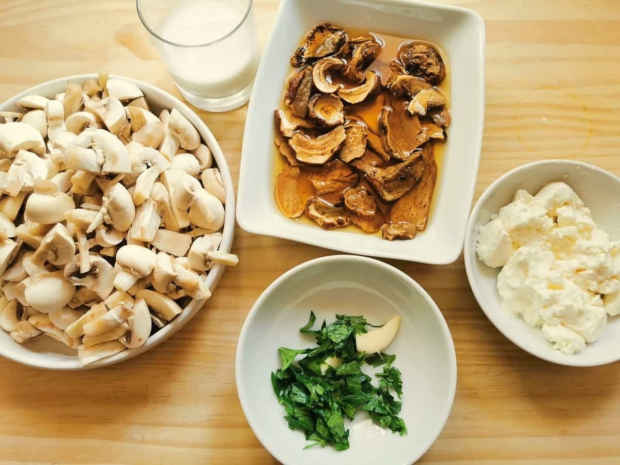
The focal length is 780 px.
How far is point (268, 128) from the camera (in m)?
0.49
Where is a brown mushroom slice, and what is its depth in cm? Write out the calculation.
Location: (418, 195)
Opposite edges: (407, 222), (433, 145)
Size in pixels = √((433 − 407)² + (222 − 145)²) = 81 px
Actual size ≈ 5.0 cm
Distance = focal length × actual size / size in pixels = 780 × 5.0 / 81 = 48.1 cm
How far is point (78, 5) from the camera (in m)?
0.53
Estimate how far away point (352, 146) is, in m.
0.50
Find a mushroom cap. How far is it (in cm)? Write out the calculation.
Location: (49, 292)
Opposite edges: (26, 298), (74, 285)
Size in pixels = √((74 − 26)² + (298 − 285)²) = 50 px
Actual size ≈ 2.8 cm
Distance = focal length × actual size / size in pixels = 780 × 2.8 / 50 = 43.7 cm
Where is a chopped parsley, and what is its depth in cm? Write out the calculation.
Location: (335, 384)
Opposite edges: (279, 356), (406, 427)
Size in pixels = √((406 − 279)² + (427 − 356)²) = 145 px
Actual size ≈ 8.6 cm
Distance = focal length × actual size / size in pixels = 780 × 8.6 / 145 = 46.3 cm
